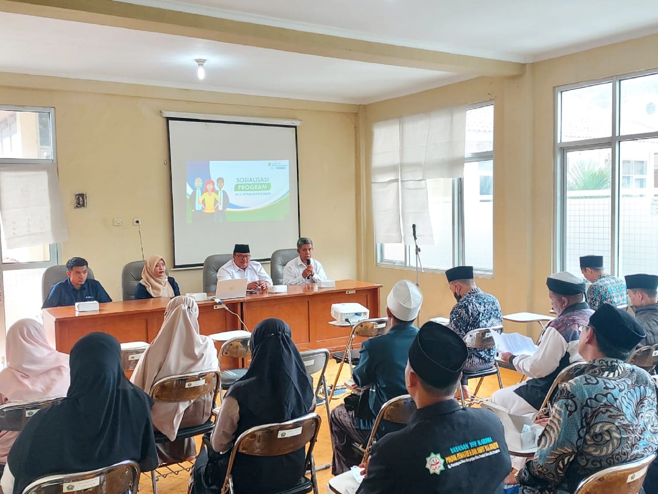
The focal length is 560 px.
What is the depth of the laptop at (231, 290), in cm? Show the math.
Endpoints: (215, 290), (246, 288)
Actual size ≈ 28.0 cm
Size in pixels = √((246 − 215)² + (290 − 288)²) = 31 px
Depth = focal length × actual size / size in pixels = 560 × 28.0 / 31 = 505.8 cm
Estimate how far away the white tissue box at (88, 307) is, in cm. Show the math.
Endpoints: (74, 307), (99, 305)
Actual size ≈ 19.6 cm
Size in pixels = √((99 − 74)² + (307 − 305)²) = 25 px
Depth = focal length × actual size / size in pixels = 560 × 19.6 / 25 = 439.0 cm
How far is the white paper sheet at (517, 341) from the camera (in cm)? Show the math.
Endpoints: (494, 343), (536, 345)
Actual size ≈ 29.5 cm
Size in pixels = √((536 − 494)² + (345 − 343)²) = 42 px
Depth = focal length × actual size / size in pixels = 560 × 29.5 / 42 = 393.3 cm
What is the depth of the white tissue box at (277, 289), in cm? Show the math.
Endpoints: (267, 289), (287, 289)
Actual size ≈ 19.0 cm
Size in pixels = 287 − 267 = 20 px
Depth = focal length × actual size / size in pixels = 560 × 19.0 / 20 = 532.0 cm
